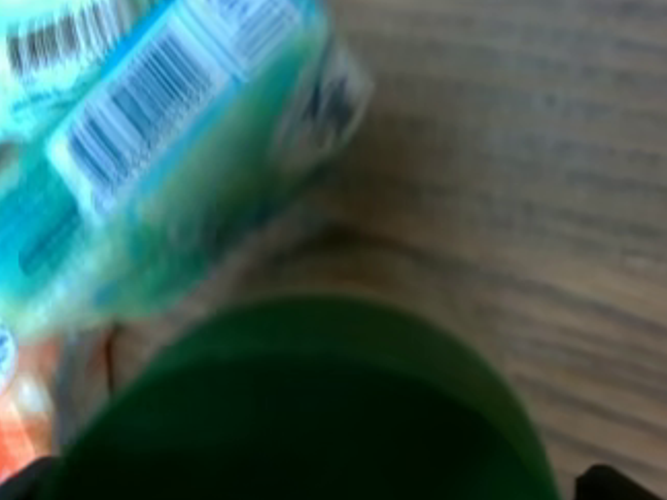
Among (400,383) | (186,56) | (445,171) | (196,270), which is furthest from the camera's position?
(445,171)

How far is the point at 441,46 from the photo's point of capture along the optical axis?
0.484ft

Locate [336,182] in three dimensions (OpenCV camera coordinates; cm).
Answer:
(0.1, -1.6, 15.4)

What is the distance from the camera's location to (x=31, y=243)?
10.8 centimetres

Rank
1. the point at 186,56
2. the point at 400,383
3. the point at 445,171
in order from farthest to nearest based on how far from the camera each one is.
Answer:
the point at 445,171, the point at 186,56, the point at 400,383

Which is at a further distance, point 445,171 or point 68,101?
point 445,171

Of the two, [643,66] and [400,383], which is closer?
[400,383]

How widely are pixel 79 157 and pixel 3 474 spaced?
78 millimetres

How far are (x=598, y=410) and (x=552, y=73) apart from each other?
0.08 meters

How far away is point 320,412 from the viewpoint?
0.07 meters

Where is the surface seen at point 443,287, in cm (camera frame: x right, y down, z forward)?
(2.5, 0.9, 15.4)

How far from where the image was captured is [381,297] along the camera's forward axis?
0.511 ft

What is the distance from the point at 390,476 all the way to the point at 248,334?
23mm

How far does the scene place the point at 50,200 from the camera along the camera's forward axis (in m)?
0.11

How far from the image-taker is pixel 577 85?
0.15 metres

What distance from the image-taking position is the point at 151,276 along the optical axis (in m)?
0.12

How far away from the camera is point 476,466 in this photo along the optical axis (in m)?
0.07

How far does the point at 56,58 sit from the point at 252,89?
0.177 feet

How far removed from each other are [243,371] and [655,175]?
4.46 inches

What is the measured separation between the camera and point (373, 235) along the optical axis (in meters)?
0.15

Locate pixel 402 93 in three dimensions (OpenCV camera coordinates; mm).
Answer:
(15, -35, 150)

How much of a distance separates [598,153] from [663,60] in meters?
0.02
